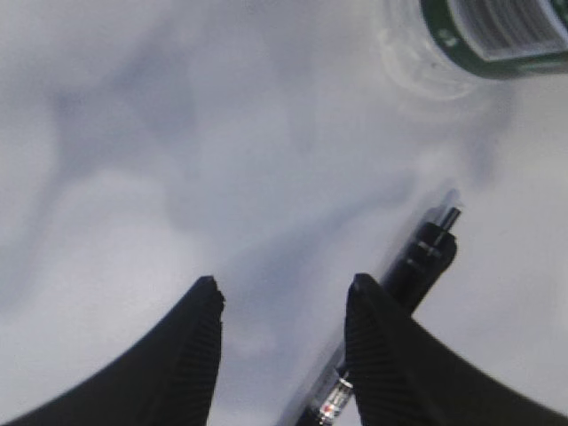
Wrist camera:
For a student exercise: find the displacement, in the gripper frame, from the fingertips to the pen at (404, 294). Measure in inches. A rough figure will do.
2 inches right, 1 inch down, 1 inch forward

